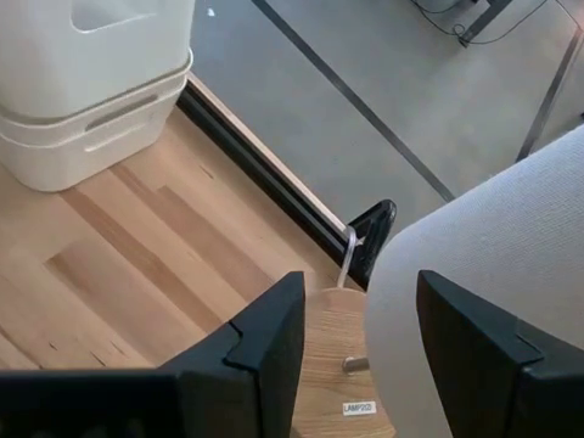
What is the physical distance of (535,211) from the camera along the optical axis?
14.8 cm

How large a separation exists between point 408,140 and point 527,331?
2.126 metres

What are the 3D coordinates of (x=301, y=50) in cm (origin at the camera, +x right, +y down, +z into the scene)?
(5.0, -84.7, 198.9)

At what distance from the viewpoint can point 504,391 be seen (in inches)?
2.42

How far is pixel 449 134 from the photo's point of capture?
2256 millimetres

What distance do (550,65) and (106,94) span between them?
4157mm

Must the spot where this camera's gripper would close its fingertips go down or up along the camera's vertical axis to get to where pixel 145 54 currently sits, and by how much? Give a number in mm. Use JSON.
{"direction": "up", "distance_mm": 139}

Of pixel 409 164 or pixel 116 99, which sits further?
pixel 409 164

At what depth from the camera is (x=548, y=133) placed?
2.848 m

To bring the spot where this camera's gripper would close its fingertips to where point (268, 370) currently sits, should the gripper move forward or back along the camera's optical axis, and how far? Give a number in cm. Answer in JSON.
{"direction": "back", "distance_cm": 4.5}

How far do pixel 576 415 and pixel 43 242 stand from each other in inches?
13.93

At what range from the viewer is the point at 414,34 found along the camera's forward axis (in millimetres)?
2533

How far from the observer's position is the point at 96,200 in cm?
34.9

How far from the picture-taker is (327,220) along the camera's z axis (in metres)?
0.420

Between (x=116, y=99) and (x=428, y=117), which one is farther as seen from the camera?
(x=428, y=117)

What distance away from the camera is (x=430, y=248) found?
18.9 centimetres

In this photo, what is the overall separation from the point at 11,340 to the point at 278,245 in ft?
0.723

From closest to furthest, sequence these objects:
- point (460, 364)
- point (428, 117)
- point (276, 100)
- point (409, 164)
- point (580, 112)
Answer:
1. point (460, 364)
2. point (276, 100)
3. point (409, 164)
4. point (428, 117)
5. point (580, 112)

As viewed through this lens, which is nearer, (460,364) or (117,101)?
(460,364)

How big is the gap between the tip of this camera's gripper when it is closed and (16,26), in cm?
22.8

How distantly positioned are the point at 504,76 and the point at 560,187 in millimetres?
3326

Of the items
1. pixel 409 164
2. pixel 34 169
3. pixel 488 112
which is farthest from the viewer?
pixel 488 112

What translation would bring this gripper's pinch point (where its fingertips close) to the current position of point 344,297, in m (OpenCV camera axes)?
(0.030, 0.056, 0.265)

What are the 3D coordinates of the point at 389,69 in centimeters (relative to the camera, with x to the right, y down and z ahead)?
(57.2, -86.6, 225.2)

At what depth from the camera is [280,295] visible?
3.45 inches

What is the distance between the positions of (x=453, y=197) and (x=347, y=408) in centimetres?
191.5

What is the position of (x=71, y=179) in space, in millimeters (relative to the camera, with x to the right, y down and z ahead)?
(-176, -32, 332)
